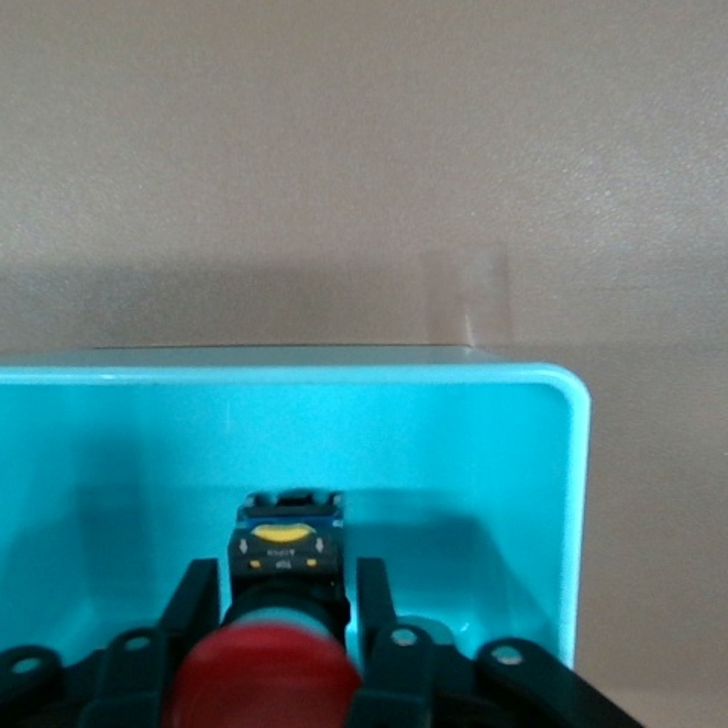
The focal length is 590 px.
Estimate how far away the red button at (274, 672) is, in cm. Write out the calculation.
True size: about 3.4 cm
Edge pixels: (178, 672), (357, 672)
Apparent size = 357 - 178 = 179 px
Depth = focal length * true size / apparent size = 590 * 3.4 / 179 = 11.2 cm
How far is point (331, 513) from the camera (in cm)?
16.1
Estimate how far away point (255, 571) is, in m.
0.137
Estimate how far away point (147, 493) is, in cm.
18.9
